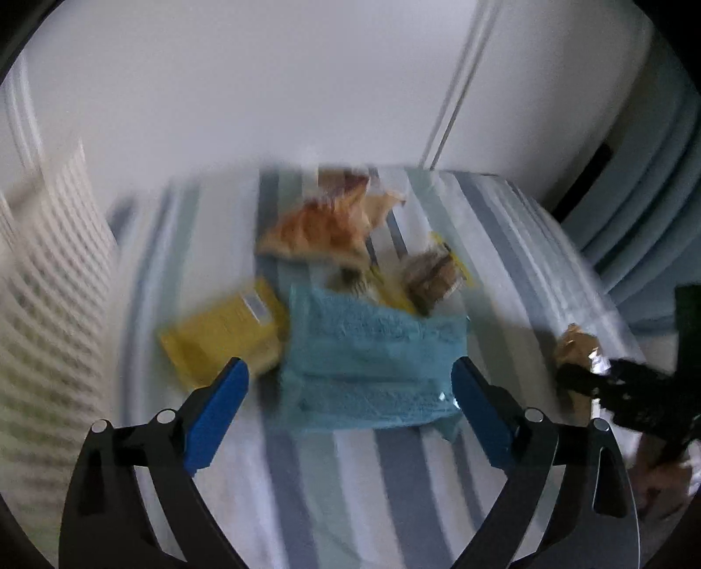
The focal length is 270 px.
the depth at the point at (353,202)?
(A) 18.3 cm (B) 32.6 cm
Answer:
(A)
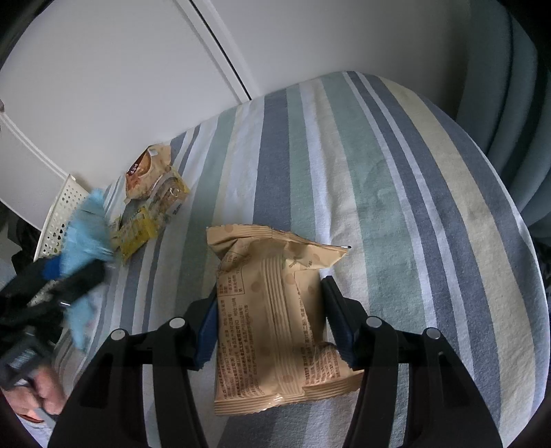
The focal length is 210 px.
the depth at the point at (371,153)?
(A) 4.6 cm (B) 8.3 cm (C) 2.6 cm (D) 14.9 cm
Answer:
(D)
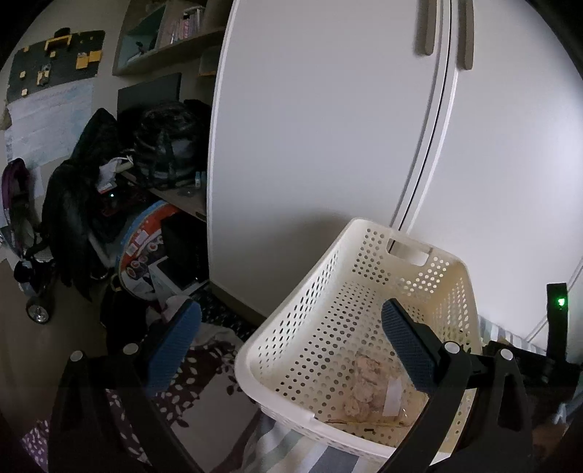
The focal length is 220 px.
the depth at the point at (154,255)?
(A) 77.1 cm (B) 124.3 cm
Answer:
(A)
